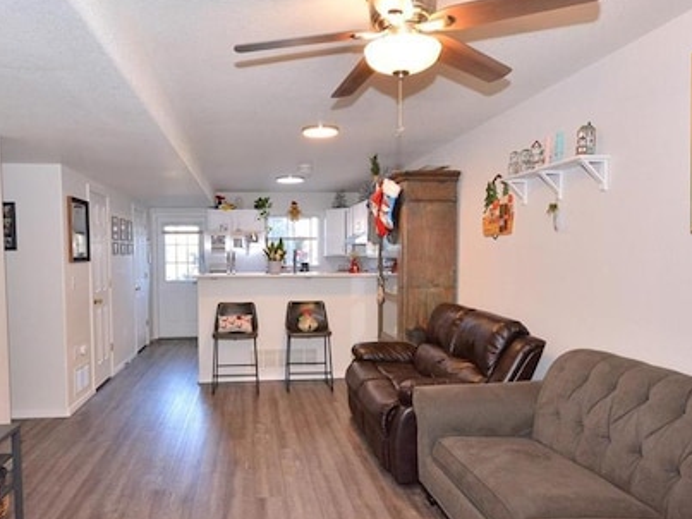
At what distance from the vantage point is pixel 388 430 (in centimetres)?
294

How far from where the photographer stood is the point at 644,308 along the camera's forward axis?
2454 millimetres

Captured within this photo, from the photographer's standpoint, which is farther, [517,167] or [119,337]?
[119,337]

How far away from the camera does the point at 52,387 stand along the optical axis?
3.96m

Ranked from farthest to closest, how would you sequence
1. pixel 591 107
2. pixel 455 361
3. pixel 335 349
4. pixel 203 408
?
pixel 335 349 > pixel 203 408 > pixel 455 361 > pixel 591 107

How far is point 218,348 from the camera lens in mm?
5138

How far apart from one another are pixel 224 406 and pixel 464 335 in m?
2.22

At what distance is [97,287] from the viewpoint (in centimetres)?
486

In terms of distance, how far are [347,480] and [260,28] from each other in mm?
2505

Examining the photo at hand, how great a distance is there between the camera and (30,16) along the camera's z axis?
1.56 m

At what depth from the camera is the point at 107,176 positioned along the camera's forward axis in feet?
15.1

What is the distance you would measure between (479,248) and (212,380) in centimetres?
299

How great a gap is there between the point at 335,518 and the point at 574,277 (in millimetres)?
1856

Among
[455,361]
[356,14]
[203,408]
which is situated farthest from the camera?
[203,408]

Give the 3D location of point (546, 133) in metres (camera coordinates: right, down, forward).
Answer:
(1.20, -0.76, 3.19)

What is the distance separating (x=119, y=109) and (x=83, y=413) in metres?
2.85

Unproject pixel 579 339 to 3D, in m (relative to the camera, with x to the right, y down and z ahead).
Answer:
(1.28, 0.45, 2.90)

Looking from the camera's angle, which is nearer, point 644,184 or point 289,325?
point 644,184

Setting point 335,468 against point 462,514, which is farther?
point 335,468

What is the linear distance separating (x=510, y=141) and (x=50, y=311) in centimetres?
383

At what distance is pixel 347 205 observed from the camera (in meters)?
7.65

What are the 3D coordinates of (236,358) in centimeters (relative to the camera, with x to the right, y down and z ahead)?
(-119, 106, 517)

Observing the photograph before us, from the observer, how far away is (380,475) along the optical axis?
306 centimetres
